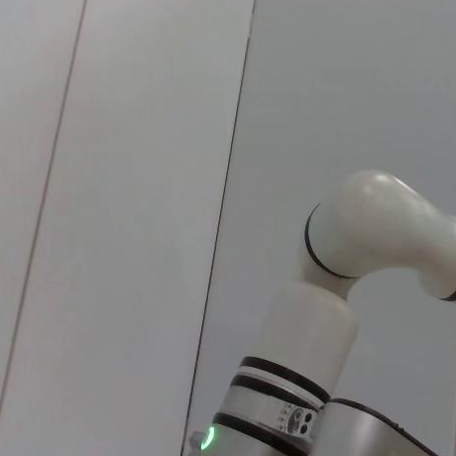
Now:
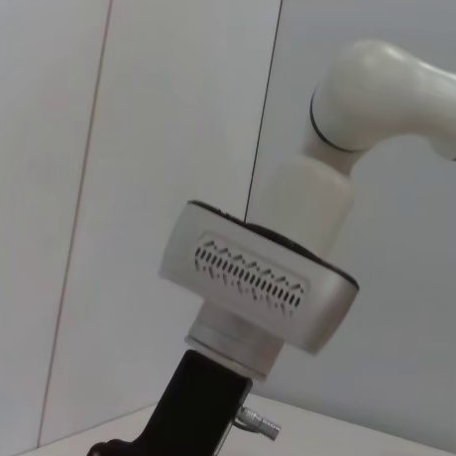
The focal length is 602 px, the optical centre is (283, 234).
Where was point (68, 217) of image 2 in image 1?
[4, 349]
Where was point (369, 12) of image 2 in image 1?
[320, 130]
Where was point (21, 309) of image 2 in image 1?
out of view
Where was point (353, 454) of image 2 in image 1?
out of view
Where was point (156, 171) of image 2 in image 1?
[104, 293]
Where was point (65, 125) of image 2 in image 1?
[5, 251]
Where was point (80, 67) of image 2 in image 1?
[24, 192]
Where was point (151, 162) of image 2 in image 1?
[99, 283]
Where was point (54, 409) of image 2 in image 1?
out of view
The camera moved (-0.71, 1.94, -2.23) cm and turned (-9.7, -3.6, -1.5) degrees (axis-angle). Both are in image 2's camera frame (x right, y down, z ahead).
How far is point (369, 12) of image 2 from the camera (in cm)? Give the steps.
Same point in image 1: (320, 130)
Lens distortion: small
Corrected for the turn = (320, 130) rotated by (9.7, 3.6, 1.5) degrees = (365, 21)
Shift in y = 21 - 12 = 9 px, too small to triangulate
Depth ≈ 94.6 cm
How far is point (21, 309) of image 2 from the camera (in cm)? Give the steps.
Same point in image 1: out of view, so can't triangulate
Depth ≈ 56.6 cm
